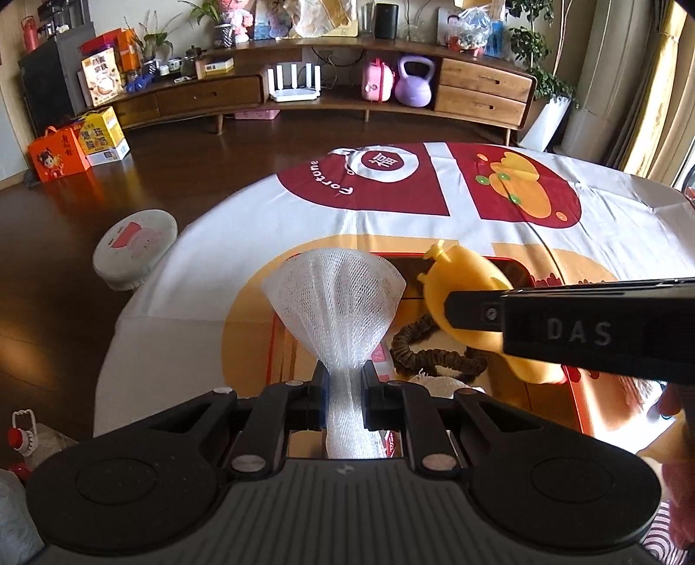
Range to the brown scrunchie at pixel (430, 348) in m? Format: JSON

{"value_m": 0.238}

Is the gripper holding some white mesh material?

Yes, white mesh material is held between the gripper's jaws.

So how far is the round stool at pixel (135, 248) from the brown scrunchie at pixel (430, 348) in m? Format: JSON

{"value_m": 0.809}

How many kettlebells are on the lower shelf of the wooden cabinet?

There is one kettlebell on the lower shelf.

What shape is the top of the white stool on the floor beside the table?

Round

